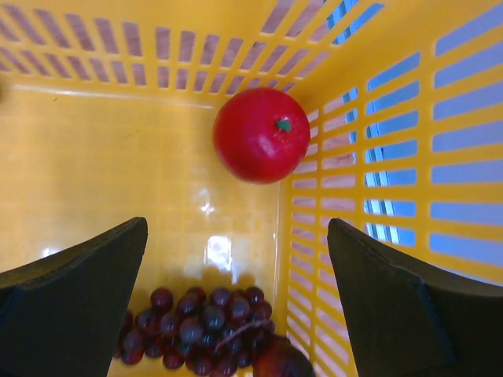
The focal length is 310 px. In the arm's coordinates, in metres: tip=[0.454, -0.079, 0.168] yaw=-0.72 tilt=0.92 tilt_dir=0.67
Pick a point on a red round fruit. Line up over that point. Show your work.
Red round fruit: at (261, 136)
Spot straight below the gripper: (207, 212)
Error right in the image ≈ 0.033 m
Error up in the image ≈ 0.059 m
Image right, in the arm's axes = (cos(yaw), sin(yaw)) = (cos(-0.72), sin(-0.72)) = (0.752, -0.659)
Image up, in the arm's axes = (-sin(yaw), cos(yaw)) = (0.659, 0.752)
Move = error right · image right + error up · image up = 0.033 · (0.752, -0.659) + 0.059 · (0.659, 0.752) = (0.064, 0.023) m
Goal = tip + move = (0.454, -0.079) + (0.064, 0.023) = (0.518, -0.056) m
Distance to move = √(0.064² + 0.023²) = 0.068 m
Already lined up (within 0.02 m)? 0.068 ≥ 0.02, so no
